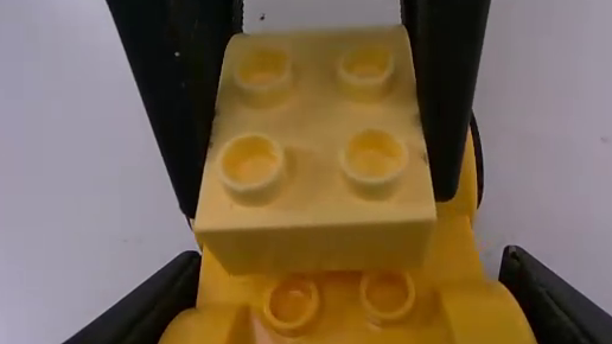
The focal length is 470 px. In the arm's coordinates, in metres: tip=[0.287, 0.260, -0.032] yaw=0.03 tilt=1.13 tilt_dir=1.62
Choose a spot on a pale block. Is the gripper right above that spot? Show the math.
Pale block: at (318, 135)
Going straight down, the gripper lands at: (351, 275)
Gap right in the picture ≈ -0.004 m
Gap up in the picture ≈ 0.012 m
Picture right, in the arm's axes = (cos(yaw), sin(yaw)) = (cos(0.03), sin(0.03)) = (1.000, 0.030)
Picture up, in the arm's axes = (-sin(yaw), cos(yaw)) = (-0.030, 1.000)
Move = gap right × picture right + gap up × picture up = -0.004 × (1.000, 0.030) + 0.012 × (-0.030, 1.000) = (-0.004, 0.012) m
Goal = tip + move = (0.287, 0.260) + (-0.004, 0.012) = (0.283, 0.272) m
Length of the move = √((-0.004)² + 0.012²) = 0.013 m
Lined up (within 0.02 m)? 0.013 < 0.02, so yes
